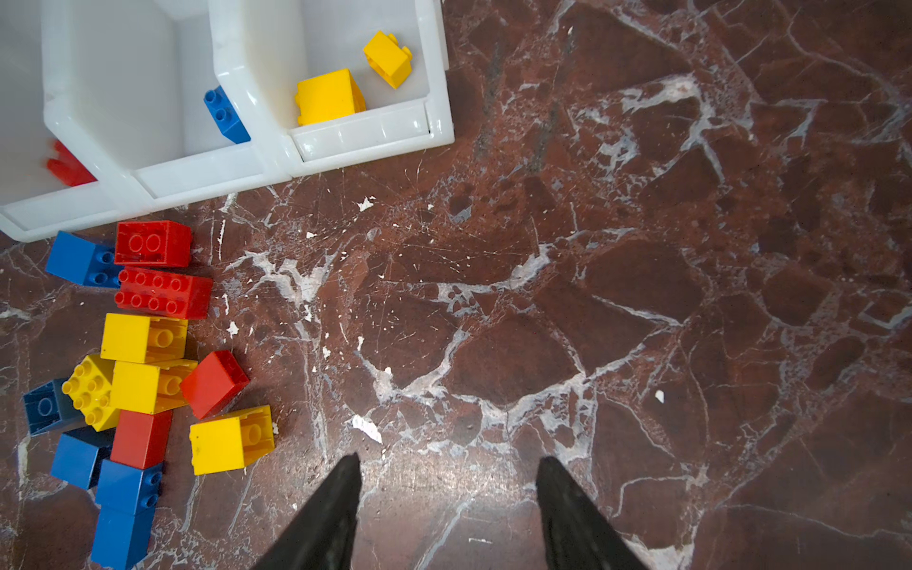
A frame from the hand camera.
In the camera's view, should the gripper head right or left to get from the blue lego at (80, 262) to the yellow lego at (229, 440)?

right

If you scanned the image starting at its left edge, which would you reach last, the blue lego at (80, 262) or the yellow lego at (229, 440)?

the yellow lego

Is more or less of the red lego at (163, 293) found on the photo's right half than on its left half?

less

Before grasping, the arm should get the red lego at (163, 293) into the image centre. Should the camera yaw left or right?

left

